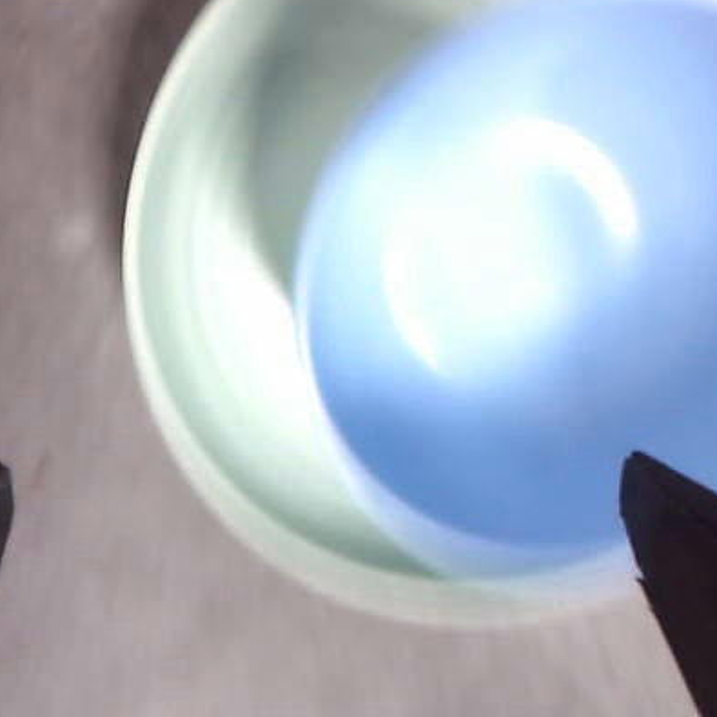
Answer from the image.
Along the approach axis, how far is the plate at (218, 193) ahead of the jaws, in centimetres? 10.1
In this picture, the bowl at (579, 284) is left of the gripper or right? right
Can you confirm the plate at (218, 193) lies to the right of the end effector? No.
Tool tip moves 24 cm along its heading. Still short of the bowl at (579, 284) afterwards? No.
